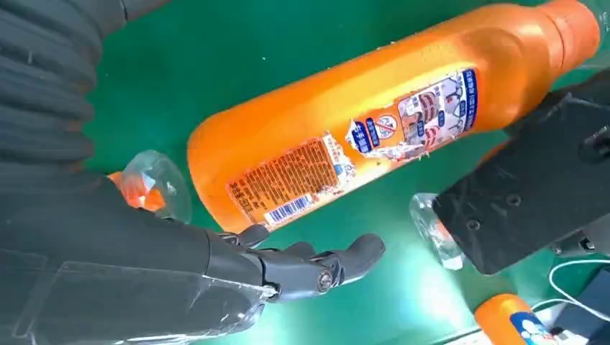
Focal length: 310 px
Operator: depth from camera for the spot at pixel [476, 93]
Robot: ~7.4 inches
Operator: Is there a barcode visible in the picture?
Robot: Yes, there is a barcode on the bottle's label.
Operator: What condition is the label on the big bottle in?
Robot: Torn and partly peeled off
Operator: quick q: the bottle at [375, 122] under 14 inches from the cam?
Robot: yes
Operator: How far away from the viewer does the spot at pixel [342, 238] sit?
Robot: ~13.3 inches
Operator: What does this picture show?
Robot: A large orange bottle lies on a green surface near a black robotic hand, with some clear plastic items and part of another orange container nearby.
